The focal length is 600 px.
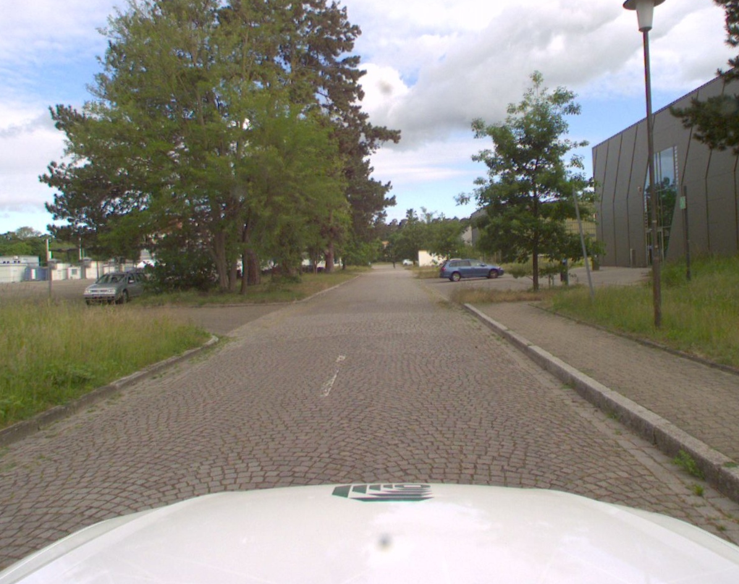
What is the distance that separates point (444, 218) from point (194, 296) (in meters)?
31.4

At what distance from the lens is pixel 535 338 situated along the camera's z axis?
1067 cm

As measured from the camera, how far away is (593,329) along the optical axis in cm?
1133

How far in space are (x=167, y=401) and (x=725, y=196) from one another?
104 ft

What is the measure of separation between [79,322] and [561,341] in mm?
7931

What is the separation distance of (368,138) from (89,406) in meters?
30.5

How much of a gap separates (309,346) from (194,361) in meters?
2.07

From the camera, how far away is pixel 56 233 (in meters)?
30.3

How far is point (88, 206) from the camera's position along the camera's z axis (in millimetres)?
30286

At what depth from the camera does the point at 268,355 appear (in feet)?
34.3

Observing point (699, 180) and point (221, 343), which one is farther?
point (699, 180)

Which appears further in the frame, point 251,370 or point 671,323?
point 671,323

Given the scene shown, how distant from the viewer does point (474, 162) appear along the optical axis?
22351mm

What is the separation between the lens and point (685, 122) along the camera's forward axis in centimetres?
1450

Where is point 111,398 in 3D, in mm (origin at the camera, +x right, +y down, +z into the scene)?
(-3420, 1375, 8062)

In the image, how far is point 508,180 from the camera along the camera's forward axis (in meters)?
20.2

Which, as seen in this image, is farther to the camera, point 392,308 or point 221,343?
point 392,308

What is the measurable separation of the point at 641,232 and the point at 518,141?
81.3 ft

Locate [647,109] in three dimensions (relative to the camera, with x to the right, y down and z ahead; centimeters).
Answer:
(448, -291, 949)

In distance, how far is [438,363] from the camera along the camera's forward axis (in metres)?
9.21

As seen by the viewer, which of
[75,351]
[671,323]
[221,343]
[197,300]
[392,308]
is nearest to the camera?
[75,351]

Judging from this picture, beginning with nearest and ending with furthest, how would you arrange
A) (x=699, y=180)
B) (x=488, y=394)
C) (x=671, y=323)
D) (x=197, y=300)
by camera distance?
(x=488, y=394)
(x=671, y=323)
(x=197, y=300)
(x=699, y=180)

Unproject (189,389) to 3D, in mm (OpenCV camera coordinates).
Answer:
(-2374, 1247, 8009)
